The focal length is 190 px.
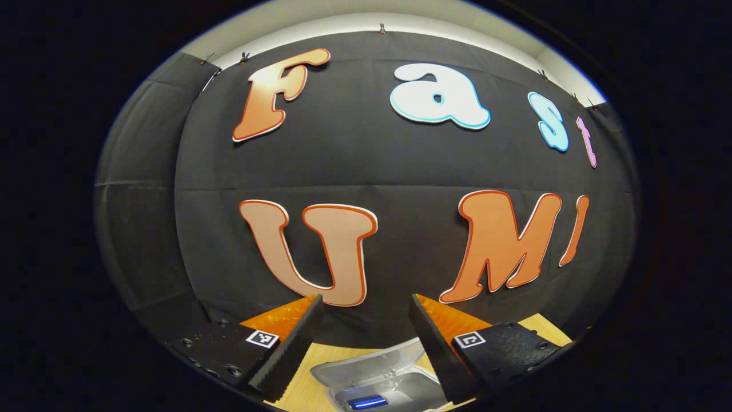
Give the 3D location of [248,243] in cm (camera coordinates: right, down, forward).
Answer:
(-31.5, 10.2, 41.3)

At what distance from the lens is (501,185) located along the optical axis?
32.1cm

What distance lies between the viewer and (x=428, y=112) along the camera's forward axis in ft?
1.086

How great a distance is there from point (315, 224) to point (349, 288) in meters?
0.186

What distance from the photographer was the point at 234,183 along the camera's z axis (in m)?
0.390

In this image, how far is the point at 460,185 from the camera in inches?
13.04

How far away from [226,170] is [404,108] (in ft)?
1.610

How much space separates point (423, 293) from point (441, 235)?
0.175m

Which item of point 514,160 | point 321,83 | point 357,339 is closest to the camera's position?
point 514,160

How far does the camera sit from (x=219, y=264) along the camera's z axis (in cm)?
39.5

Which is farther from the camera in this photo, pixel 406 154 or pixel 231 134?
pixel 231 134

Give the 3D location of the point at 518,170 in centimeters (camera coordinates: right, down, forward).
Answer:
(36.2, -10.5, 31.3)

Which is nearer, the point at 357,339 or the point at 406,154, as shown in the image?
the point at 406,154

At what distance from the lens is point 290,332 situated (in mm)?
74

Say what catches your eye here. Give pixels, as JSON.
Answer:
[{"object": "blue shiny can", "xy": [366, 401]}, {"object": "white desktop bin", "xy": [400, 383]}]

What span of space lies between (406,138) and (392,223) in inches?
7.73

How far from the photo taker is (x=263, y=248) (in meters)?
0.404

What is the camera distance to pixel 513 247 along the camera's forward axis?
0.337 m
